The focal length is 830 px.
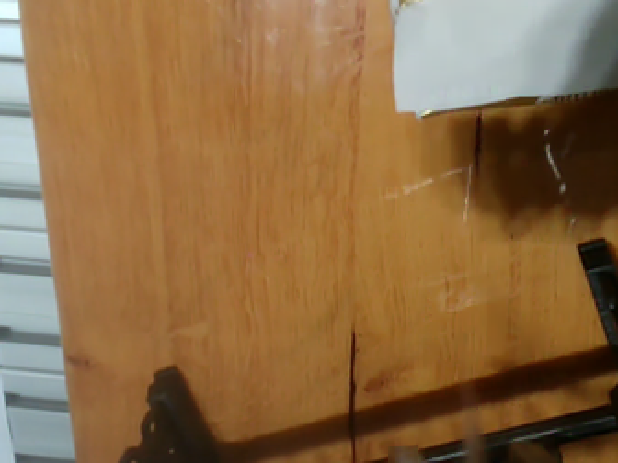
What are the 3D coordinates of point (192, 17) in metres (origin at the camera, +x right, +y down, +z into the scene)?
(-0.055, -0.100, 0.398)

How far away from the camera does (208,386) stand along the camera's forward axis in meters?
0.476

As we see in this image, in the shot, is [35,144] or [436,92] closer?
[436,92]

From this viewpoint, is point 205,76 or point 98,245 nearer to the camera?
point 205,76

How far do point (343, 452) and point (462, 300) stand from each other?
0.395 feet

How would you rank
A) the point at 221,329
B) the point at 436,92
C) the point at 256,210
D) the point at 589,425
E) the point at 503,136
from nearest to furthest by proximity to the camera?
the point at 436,92
the point at 589,425
the point at 503,136
the point at 256,210
the point at 221,329

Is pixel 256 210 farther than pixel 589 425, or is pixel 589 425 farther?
pixel 256 210

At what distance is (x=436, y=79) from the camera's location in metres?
0.337

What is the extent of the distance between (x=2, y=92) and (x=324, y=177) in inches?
6.66

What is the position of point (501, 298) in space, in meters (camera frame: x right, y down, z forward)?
(0.100, 0.035, 0.428)

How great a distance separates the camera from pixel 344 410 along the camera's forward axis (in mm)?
468

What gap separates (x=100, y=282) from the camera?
0.460m

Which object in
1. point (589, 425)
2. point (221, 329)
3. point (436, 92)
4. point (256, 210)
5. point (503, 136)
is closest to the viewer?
point (436, 92)

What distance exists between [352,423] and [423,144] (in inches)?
6.65

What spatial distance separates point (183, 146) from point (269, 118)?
0.156ft

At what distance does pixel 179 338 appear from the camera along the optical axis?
466mm

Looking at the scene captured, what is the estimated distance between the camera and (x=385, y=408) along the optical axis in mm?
463

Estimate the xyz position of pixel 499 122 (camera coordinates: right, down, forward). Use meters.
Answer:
(0.090, -0.052, 0.395)

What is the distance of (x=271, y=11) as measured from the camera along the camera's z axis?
1.284ft

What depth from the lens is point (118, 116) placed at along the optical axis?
1.386 ft

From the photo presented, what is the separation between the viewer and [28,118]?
0.434 meters

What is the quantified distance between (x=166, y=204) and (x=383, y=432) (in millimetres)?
177
